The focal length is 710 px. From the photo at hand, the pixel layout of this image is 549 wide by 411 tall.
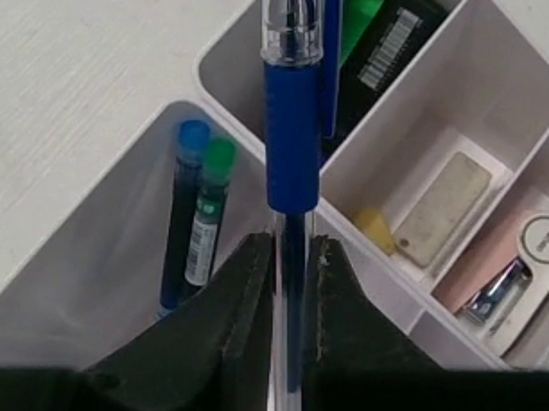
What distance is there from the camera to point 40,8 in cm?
36.8

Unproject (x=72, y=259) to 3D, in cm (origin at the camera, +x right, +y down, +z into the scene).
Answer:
(-6.0, 1.6, 21.6)

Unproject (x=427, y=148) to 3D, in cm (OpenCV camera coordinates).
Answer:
(7.4, -2.8, 33.6)

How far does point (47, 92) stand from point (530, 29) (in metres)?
0.247

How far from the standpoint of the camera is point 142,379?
0.077 metres

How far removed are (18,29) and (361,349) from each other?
331mm

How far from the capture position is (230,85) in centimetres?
23.5

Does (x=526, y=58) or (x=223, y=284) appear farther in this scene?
(x=526, y=58)

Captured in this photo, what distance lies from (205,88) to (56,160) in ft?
0.509

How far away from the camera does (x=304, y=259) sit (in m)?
0.136

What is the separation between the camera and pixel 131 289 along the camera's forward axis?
266 mm

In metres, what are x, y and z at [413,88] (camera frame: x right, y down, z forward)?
(0.053, -0.044, 0.261)

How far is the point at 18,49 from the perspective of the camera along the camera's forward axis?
0.363 m

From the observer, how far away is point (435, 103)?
332 millimetres

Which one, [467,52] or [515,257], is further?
[515,257]

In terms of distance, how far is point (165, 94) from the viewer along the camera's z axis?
0.353m

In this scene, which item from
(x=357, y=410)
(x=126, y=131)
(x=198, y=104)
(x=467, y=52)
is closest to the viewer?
(x=357, y=410)

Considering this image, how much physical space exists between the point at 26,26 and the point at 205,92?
198 millimetres

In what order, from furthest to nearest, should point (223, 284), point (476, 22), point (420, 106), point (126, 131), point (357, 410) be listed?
point (126, 131), point (420, 106), point (476, 22), point (223, 284), point (357, 410)

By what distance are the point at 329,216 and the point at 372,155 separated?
7.3cm

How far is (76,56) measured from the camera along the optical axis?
1.184 ft
